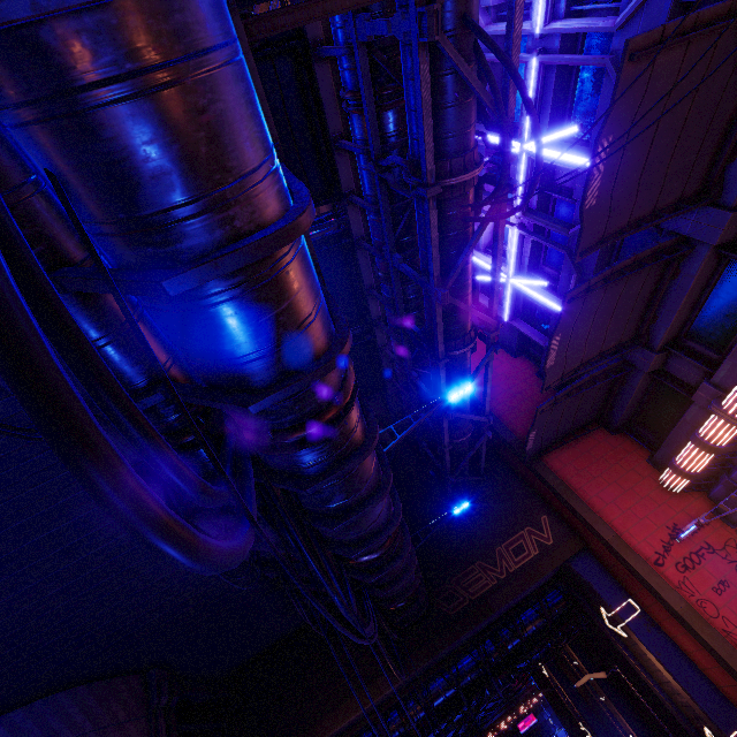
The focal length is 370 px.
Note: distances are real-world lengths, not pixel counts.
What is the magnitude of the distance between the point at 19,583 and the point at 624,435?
19978mm

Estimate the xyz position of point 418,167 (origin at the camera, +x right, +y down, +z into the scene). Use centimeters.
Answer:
(105, -420, 770)

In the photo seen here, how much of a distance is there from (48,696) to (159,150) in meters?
13.0

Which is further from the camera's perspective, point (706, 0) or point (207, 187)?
point (706, 0)

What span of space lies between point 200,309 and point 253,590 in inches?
435

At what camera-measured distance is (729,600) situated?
1182 cm

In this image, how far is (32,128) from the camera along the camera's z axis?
7.29ft

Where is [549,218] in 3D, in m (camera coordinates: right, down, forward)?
(6.80, -5.64, 13.82)

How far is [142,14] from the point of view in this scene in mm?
2006

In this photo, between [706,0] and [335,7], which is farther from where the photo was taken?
[706,0]

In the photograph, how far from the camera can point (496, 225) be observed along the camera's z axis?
29.3 feet

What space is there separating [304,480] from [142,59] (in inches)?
183

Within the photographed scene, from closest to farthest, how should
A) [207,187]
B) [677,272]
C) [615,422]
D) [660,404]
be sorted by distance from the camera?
[207,187], [677,272], [660,404], [615,422]

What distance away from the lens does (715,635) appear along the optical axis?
1123 cm

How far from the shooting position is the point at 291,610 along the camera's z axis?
1363 centimetres

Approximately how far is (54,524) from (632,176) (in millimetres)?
13177

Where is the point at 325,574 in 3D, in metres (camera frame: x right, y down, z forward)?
(-0.60, 2.88, 5.16)

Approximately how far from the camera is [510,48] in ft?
21.4

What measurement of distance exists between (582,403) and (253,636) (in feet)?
50.2

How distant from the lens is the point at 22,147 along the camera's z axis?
2445mm

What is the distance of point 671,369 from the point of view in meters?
12.9

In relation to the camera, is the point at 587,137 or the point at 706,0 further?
the point at 587,137

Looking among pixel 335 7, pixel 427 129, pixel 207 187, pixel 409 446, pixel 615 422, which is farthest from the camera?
pixel 409 446
